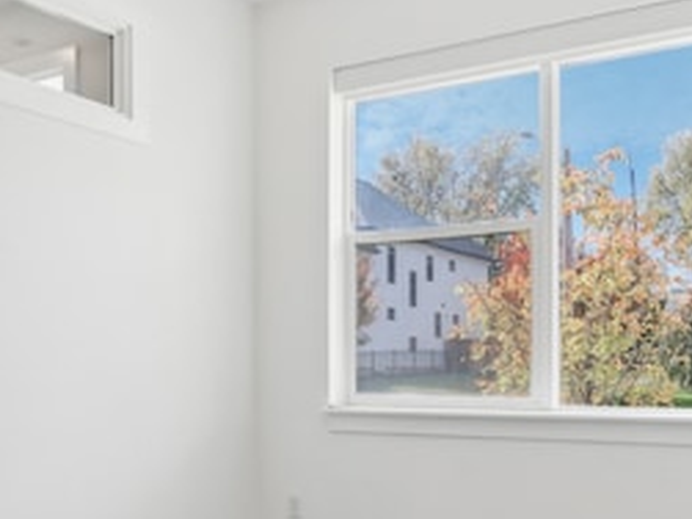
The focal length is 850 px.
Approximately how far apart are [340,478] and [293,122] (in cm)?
176

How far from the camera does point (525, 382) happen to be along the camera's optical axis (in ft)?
11.8

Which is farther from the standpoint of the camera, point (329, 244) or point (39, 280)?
point (329, 244)

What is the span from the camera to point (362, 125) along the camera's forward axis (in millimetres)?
4260

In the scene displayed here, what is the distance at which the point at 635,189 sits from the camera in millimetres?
3412

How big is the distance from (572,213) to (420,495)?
141 centimetres

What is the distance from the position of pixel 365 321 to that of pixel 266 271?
58 centimetres

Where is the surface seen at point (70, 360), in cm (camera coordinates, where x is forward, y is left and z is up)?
(345, 107, -41)

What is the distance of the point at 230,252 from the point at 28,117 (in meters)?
1.17

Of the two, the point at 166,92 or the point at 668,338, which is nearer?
the point at 668,338

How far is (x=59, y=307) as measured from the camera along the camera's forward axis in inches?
135

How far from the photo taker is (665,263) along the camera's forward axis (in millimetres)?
3290

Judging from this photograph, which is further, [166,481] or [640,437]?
[166,481]

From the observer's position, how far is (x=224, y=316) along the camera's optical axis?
13.8 ft

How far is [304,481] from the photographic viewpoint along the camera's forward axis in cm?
408

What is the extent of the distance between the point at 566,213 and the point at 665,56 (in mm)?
731

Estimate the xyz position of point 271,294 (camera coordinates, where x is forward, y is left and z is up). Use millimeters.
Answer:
(4311, 359, -187)

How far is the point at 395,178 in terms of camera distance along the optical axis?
13.5 feet

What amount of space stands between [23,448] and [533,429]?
1989mm

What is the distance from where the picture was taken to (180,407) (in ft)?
12.8

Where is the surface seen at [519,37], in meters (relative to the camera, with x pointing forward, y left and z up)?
(3.69, -0.75, 0.93)
